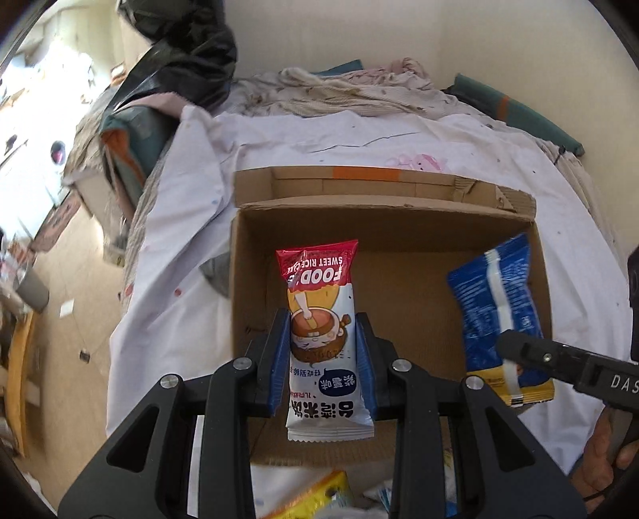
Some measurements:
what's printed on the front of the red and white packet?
it has a cartoon of a brown drink in a cup, with writing around it.
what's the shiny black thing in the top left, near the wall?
looks like a black plastic bag
Would you say the open cardboard box at (383, 224) lies more than 340mm from where the camera is?
nope
Give the 3D distance separating the white sheet at (360, 136) and the open cardboard box at (383, 224). (in mm)
Straight line: 512mm.
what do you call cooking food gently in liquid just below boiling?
simmering
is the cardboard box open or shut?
open
